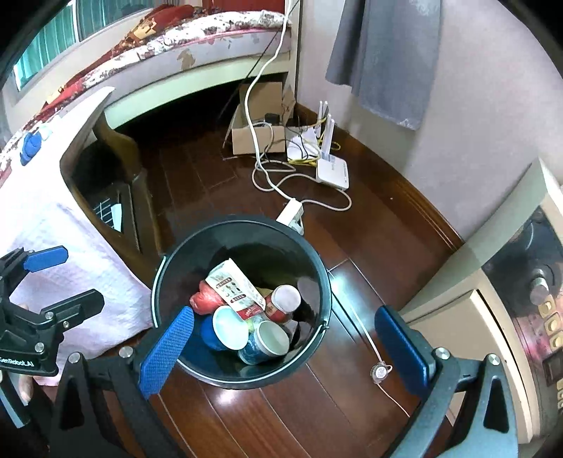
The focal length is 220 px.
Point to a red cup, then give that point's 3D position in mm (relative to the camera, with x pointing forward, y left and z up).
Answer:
[285,303], at (372, -4, -107)

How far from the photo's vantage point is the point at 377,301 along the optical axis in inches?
19.77

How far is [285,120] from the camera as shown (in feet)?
2.31

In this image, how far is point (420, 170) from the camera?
1.823ft

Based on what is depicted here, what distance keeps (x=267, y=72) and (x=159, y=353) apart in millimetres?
984

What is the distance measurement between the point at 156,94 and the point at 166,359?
0.83 m

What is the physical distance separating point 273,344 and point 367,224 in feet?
1.48

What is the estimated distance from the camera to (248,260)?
40.4 centimetres

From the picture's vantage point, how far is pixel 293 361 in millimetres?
212

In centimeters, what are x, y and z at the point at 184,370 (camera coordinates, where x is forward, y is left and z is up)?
(20.6, 11.8, -15.2)

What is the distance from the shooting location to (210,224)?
12.46 inches

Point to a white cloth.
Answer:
[53, 211]

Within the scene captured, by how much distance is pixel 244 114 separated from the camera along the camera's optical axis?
826 millimetres

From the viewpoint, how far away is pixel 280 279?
0.43 meters

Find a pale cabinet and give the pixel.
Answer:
(489, 319)

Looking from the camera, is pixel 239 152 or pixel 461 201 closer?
pixel 461 201

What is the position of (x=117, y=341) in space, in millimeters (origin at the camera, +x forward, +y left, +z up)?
(370, 405, -241)

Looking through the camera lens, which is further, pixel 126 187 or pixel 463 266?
pixel 126 187

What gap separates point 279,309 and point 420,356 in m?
0.32

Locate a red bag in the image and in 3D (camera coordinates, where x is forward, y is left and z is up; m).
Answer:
(206, 301), at (0.351, 0.135, -0.102)

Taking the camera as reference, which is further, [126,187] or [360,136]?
[360,136]
